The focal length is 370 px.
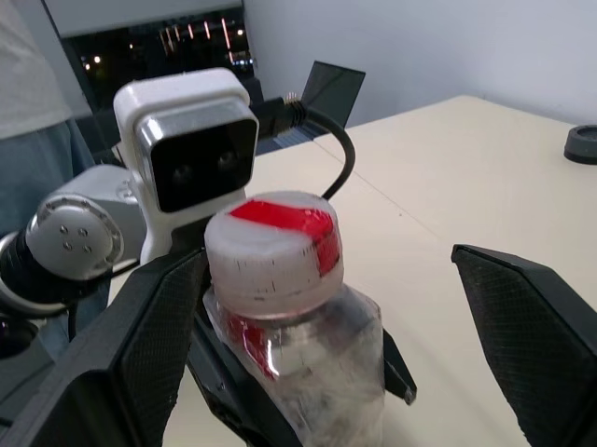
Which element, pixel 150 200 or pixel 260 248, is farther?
pixel 150 200

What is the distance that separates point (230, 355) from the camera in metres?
0.12

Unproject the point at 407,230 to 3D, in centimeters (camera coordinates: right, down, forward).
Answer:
(13.9, 0.5, 43.2)

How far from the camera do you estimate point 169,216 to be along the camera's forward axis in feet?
0.46

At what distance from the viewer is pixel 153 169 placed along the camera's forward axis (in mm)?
116

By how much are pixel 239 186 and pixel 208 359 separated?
6.5 cm

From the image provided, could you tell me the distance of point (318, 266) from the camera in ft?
0.31

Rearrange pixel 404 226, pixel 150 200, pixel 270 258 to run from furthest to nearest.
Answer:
pixel 404 226
pixel 150 200
pixel 270 258

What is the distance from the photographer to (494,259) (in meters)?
0.09

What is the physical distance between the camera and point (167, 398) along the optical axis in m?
0.07

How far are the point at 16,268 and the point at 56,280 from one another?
0.089 ft

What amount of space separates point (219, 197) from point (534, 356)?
11.2 cm

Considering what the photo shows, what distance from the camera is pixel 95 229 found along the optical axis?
20.8 centimetres

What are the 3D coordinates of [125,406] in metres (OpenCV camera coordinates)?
(-0.026, 0.029, 0.059)

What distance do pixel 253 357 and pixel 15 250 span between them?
21.4cm

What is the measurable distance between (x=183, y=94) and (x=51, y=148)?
0.78m

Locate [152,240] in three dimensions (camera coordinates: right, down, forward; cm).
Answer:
(-5.3, 0.6, 14.4)

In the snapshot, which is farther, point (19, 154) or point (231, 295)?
point (19, 154)

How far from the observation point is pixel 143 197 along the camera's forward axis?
0.13m

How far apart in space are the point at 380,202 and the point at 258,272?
0.42m

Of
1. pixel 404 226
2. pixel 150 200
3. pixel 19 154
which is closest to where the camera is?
pixel 150 200

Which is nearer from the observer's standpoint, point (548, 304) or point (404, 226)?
point (548, 304)

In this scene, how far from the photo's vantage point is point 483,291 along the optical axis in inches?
3.51
